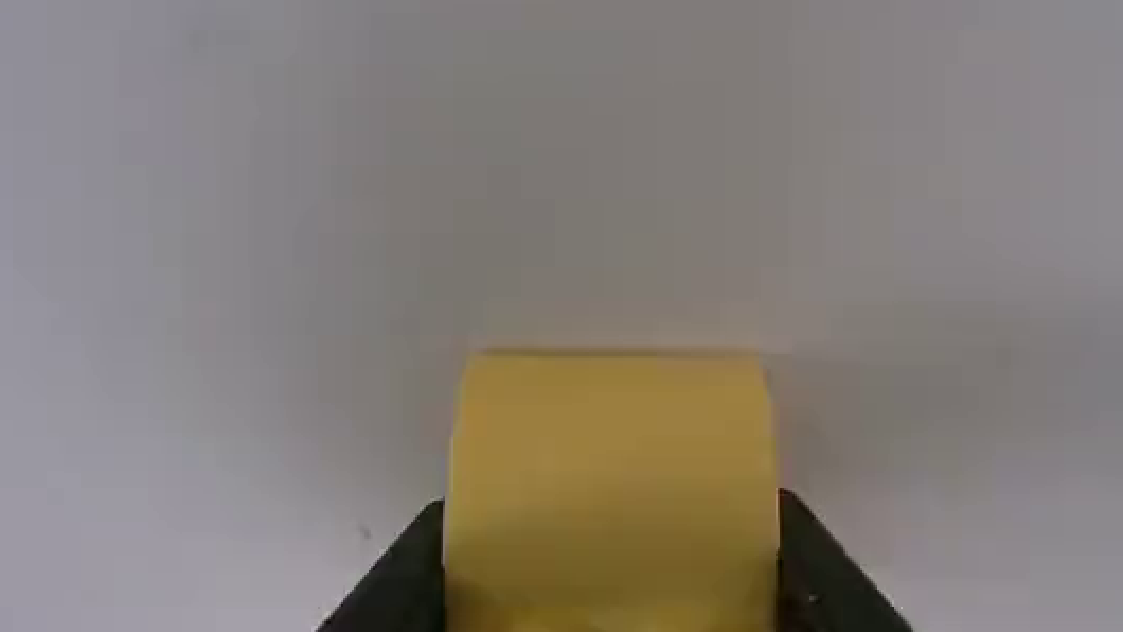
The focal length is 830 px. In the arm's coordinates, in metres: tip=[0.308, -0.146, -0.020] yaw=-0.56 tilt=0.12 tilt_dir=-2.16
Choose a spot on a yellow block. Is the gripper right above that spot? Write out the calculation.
Yellow block: pixel (611, 459)
Spot straight below the gripper: (611, 541)
Gap right in the picture ≈ 0.000 m
Gap up in the picture ≈ 0.019 m
Picture right, in the arm's axes = (cos(yaw), sin(yaw)) = (cos(-0.56), sin(-0.56)) = (0.847, -0.531)
Picture up, in the arm's axes = (-sin(yaw), cos(yaw)) = (0.531, 0.847)
Move = gap right * picture right + gap up * picture up = 0.000 * (0.847, -0.531) + 0.019 * (0.531, 0.847) = (0.010, 0.016) m
Target = tip + move = (0.308, -0.146) + (0.010, 0.016) = (0.318, -0.130) m
Distance to move = sqrt(0.010^2 + 0.016^2) = 0.019 m
Lined up (within 0.02 m)? 0.019 < 0.02, so yes
